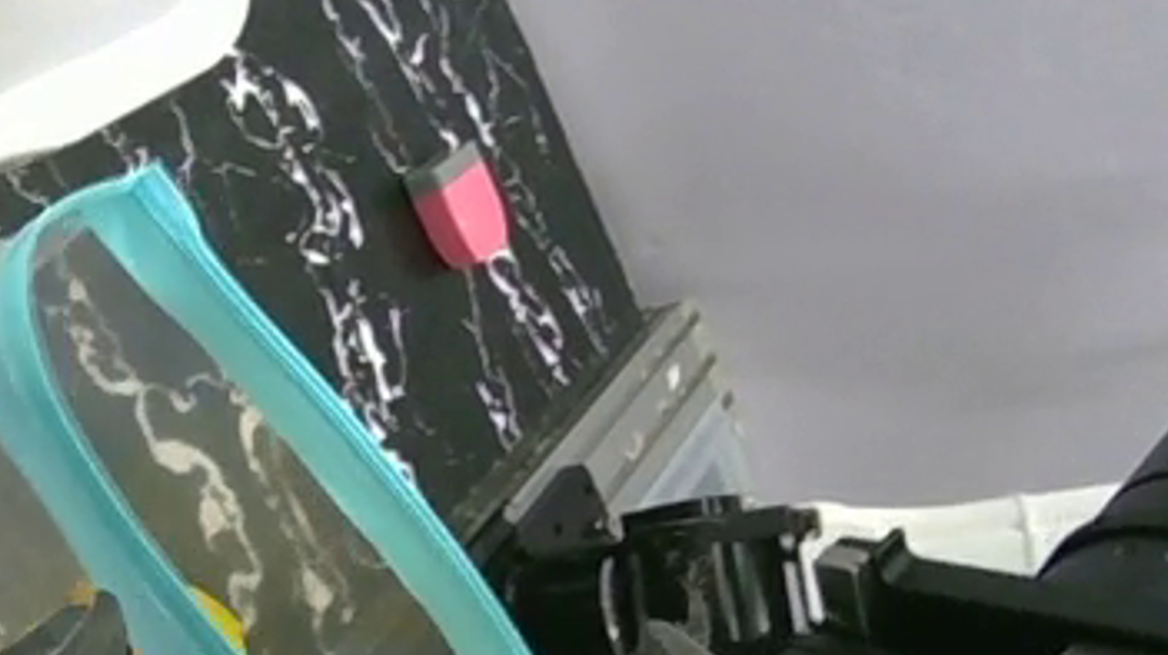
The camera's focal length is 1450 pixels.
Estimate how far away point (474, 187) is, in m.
0.687
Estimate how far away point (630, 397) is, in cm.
80.7
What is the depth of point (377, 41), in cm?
68.3
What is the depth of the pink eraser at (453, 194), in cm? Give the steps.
Actual size ~ 5.4 cm
Edge pixels: (436, 159), (487, 261)
Size in the image = sqrt((487 - 436)**2 + (261 - 159)**2) = 114 px
Distance from the camera = focal length * actual size / size in the image = 1450 * 5.4 / 114 = 68.7 cm
